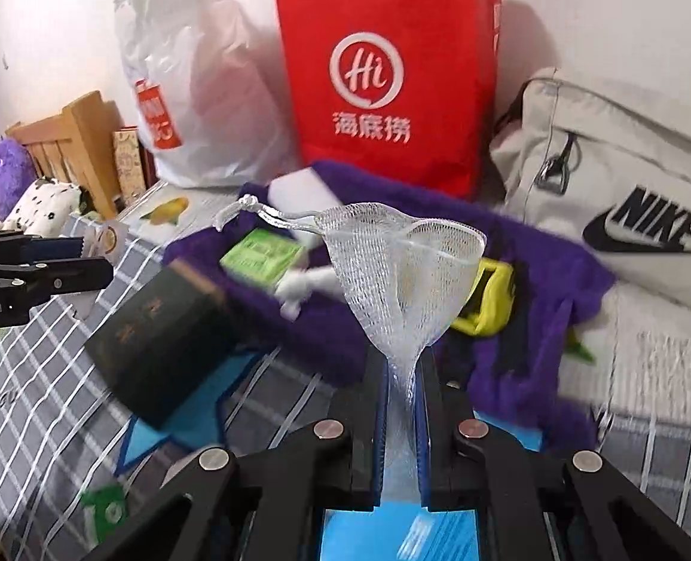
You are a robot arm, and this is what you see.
Q1. What's the depth of the spot at (593,15) in this frame? No need to be exact. Reply in plain English.
A1. Somewhere near 11 in.

Q2. Which is more close to camera, the spot at (312,247) or the spot at (318,376)? Reply in plain English.
A2. The spot at (318,376), by the look of it.

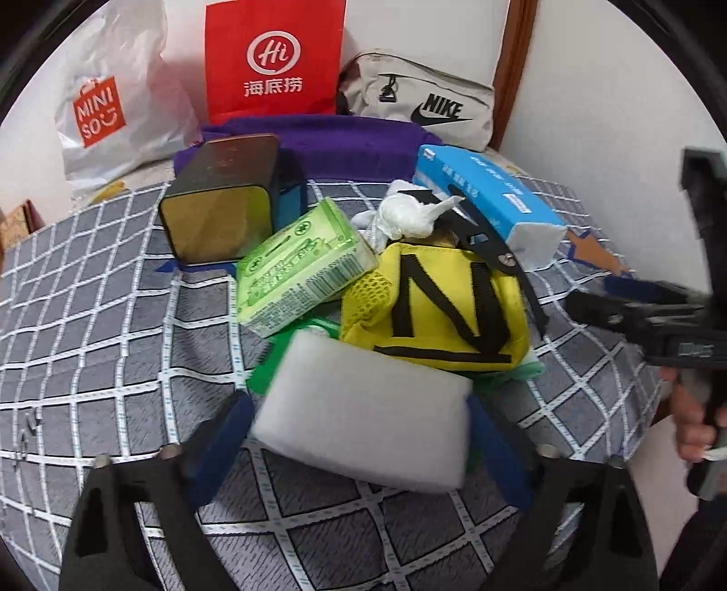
Q3. What's the depth of the spot at (425,393) in this frame? No need to be exact. Reply in plain English.
A3. Somewhere near 4 in.

Q4. Which is more close to camera, the spot at (417,91) or the spot at (493,431)? Reply in plain English.
A4. The spot at (493,431), by the look of it.

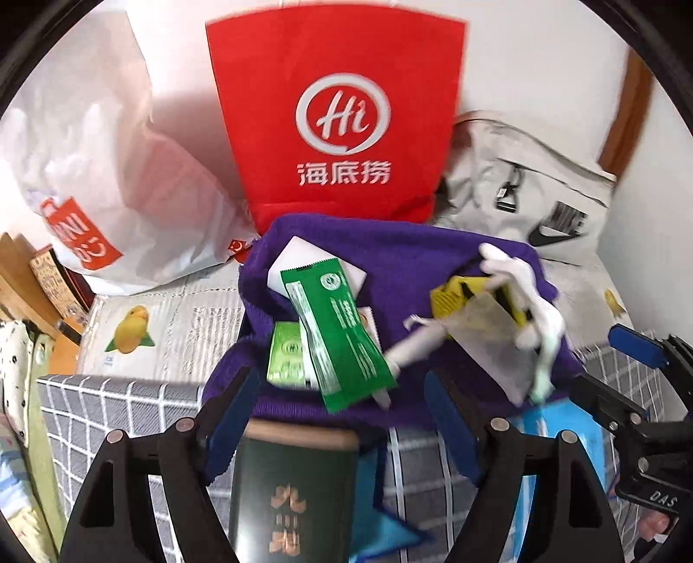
Q5. What's the depth of the spot at (259,239) in this frame? No need to be exact. Reply in plain English.
A5. Somewhere near 12 in.

Q6. Which is more close to camera, the spot at (194,376) or the spot at (321,225)? Reply in plain English.
A6. The spot at (194,376), by the look of it.

